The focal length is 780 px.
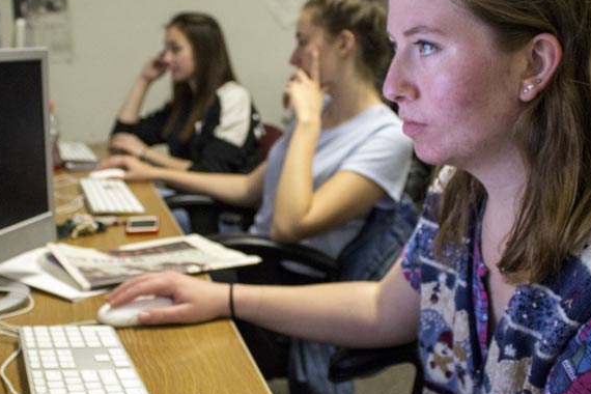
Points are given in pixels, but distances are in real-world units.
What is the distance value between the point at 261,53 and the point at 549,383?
3.08 metres

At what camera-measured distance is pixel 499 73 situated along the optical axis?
0.84 metres

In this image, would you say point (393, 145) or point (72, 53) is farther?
point (72, 53)

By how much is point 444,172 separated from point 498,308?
24 centimetres

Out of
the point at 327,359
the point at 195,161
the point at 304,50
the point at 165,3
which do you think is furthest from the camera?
the point at 165,3

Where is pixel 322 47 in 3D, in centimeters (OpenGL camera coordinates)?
(7, 36, -188)

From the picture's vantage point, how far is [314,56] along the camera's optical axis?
189 cm

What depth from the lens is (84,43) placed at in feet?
11.5

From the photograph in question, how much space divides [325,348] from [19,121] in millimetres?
732

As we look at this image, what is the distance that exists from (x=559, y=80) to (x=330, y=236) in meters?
1.00

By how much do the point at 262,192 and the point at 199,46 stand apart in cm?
112

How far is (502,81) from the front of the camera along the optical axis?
0.84 metres

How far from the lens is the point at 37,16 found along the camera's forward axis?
3451 mm

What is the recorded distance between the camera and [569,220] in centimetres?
81

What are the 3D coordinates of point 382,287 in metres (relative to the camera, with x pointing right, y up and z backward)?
(0.13, -0.13, -1.17)

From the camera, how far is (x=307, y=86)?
6.26 feet

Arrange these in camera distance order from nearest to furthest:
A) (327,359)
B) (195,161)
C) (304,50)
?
(327,359) → (304,50) → (195,161)

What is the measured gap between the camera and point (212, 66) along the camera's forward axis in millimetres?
3163

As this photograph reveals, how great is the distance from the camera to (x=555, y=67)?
0.84 meters

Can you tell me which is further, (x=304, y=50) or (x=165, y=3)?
(x=165, y=3)

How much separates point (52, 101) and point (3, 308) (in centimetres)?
251

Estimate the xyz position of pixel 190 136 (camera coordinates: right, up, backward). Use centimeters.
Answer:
(-42, 24, -306)
